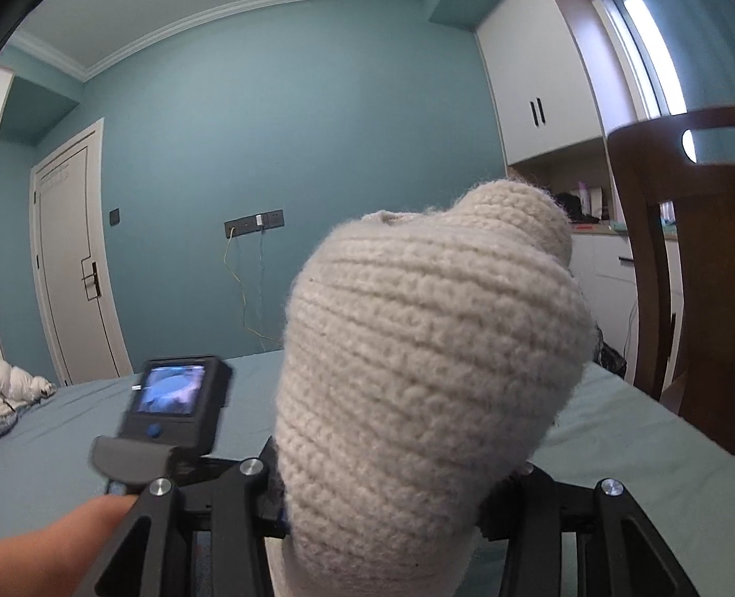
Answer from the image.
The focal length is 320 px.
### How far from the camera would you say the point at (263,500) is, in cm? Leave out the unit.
7.0

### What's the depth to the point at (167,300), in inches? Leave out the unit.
61.6

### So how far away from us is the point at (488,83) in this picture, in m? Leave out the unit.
1.619

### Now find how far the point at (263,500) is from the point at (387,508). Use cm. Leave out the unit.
3.5

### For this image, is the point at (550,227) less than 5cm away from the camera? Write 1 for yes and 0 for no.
0

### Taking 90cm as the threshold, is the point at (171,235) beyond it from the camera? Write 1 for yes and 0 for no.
1

